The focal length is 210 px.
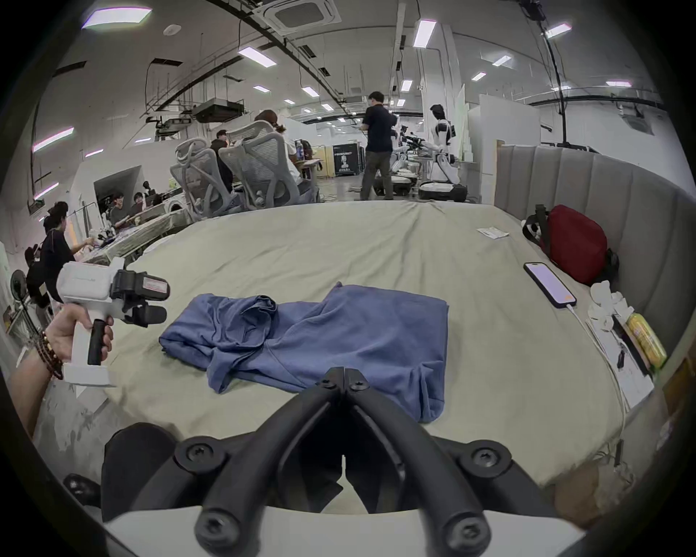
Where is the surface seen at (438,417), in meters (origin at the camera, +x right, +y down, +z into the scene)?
(0.092, 0.142, 0.168)

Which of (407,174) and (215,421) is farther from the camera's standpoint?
(407,174)

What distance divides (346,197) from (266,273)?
364.2 cm

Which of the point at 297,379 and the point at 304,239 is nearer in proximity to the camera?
the point at 297,379

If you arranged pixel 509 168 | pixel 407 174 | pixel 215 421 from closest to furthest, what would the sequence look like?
pixel 215 421
pixel 509 168
pixel 407 174

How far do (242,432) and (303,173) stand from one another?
1.70m

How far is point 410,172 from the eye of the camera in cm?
385.8

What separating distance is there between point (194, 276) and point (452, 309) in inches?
24.78

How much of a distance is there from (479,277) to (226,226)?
1.05m

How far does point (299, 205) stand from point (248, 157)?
1.654 ft

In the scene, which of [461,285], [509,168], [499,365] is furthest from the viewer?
[509,168]

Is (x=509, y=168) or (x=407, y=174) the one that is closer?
(x=509, y=168)

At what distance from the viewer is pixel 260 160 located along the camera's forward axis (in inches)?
42.97

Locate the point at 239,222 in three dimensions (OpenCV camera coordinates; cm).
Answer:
(-55.0, -28.2, 92.7)

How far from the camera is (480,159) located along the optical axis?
7.498 feet

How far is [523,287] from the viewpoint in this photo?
328 mm

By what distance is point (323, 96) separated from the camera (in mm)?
5186

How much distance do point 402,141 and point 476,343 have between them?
355.3 centimetres

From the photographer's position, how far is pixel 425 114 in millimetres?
4072

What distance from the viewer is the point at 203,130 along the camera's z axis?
471.0 centimetres

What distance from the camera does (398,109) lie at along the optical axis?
17.072ft

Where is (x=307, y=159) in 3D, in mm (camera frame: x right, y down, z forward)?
(-425, -1252, 1913)

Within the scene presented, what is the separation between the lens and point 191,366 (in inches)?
9.08
